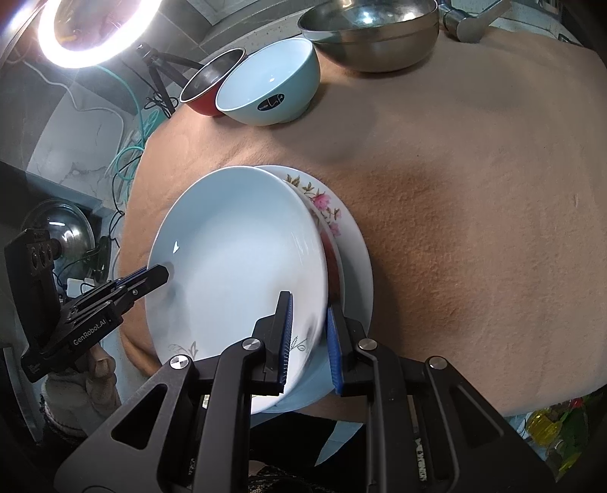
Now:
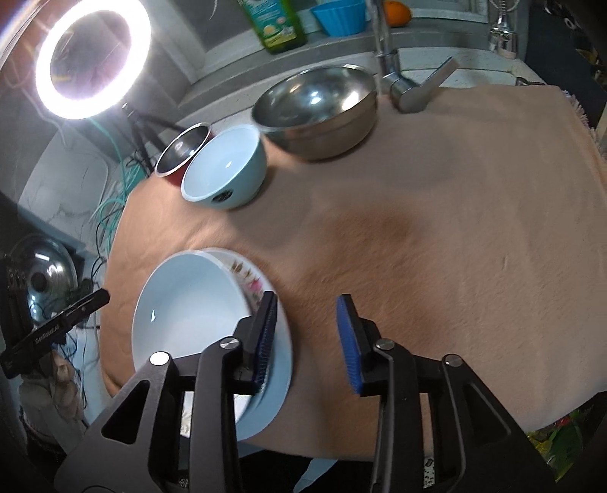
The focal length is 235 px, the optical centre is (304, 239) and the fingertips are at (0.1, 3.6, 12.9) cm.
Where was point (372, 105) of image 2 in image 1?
[433, 25]
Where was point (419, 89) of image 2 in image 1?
[475, 20]
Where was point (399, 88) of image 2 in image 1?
[453, 17]
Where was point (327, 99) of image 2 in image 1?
[381, 18]
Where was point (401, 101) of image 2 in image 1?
[458, 30]
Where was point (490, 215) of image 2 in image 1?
[558, 149]
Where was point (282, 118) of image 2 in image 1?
[335, 28]
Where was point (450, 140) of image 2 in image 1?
[510, 72]
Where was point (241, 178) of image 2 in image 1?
[293, 83]
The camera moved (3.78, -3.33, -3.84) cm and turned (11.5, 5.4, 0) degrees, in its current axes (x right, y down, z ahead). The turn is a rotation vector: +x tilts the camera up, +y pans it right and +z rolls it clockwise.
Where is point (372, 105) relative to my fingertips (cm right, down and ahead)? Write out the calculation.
Match in image 1: (433, 25)
Lens distortion: too large to triangulate
Estimated depth ≈ 19.2 cm
Right of the camera ≈ 6.5 cm
Down from the camera ≈ -12.9 cm
Offset = (right, down, depth) - fingertips = (6.5, -12.9, 19.2) - (0.1, 3.6, 12.9) = (6.4, -16.5, 6.3) cm
Would the fingertips close on that exact spot? no
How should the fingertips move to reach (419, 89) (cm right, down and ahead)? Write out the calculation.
Match in image 1: (475, 20)
Lens distortion: too large to triangulate
Estimated depth ≈ 20.8 cm
Right of the camera ≈ 13.5 cm
Down from the camera ≈ -17.7 cm
Offset = (right, down, depth) - fingertips = (13.5, -17.7, 20.8) - (0.1, 3.6, 12.9) = (13.4, -21.3, 7.9) cm
Would the fingertips close on that exact spot? no
